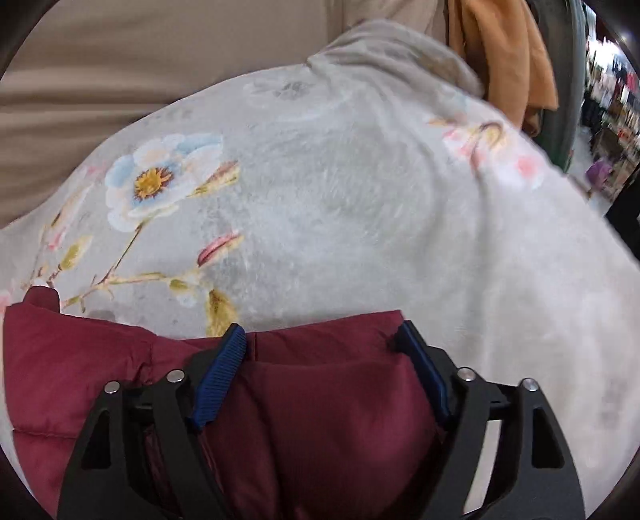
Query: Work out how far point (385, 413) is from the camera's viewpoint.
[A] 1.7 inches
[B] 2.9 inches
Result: B
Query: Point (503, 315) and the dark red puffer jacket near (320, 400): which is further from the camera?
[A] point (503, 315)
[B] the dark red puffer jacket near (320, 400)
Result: A
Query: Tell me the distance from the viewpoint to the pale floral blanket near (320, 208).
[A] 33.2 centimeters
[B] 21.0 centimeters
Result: B
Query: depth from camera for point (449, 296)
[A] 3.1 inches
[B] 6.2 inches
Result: B
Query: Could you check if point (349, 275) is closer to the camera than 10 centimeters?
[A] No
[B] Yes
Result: A
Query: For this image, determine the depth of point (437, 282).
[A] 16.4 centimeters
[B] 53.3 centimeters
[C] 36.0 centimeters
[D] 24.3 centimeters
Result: A
